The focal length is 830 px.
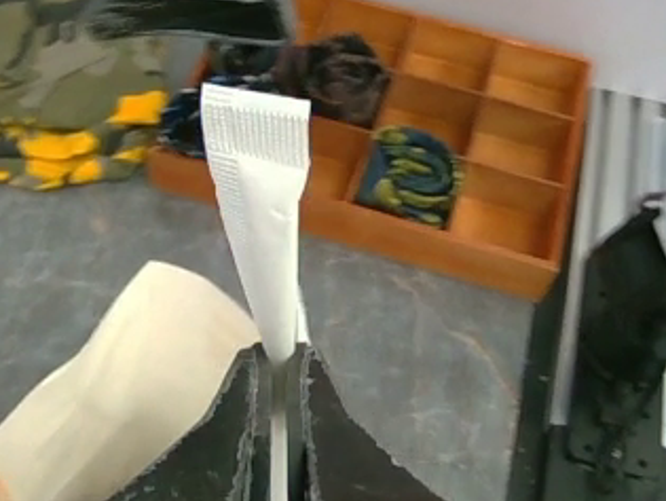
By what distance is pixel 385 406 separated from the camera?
2.059 feet

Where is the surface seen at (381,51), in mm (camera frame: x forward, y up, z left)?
(835, 199, -48)

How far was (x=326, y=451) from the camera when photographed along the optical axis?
9.7cm

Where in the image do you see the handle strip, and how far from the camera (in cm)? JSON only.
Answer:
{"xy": [259, 208], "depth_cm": 12.5}

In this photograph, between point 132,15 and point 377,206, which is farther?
point 377,206

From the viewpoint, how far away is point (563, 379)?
25.65 inches

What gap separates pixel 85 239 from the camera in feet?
2.25

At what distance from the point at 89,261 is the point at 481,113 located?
1.243ft

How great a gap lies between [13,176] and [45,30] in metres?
0.16

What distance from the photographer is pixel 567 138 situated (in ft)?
2.50

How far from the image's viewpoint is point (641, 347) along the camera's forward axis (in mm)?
582

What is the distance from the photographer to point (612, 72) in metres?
0.85

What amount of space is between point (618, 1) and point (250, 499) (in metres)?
0.79

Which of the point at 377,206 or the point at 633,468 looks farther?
the point at 377,206

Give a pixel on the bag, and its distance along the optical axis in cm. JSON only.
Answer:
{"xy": [111, 398], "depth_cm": 31.7}

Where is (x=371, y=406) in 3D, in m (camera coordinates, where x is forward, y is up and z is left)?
(0.626, -0.118, -0.028)

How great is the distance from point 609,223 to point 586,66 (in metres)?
0.16

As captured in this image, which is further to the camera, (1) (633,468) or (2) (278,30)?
(1) (633,468)

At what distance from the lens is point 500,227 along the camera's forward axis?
73.3cm
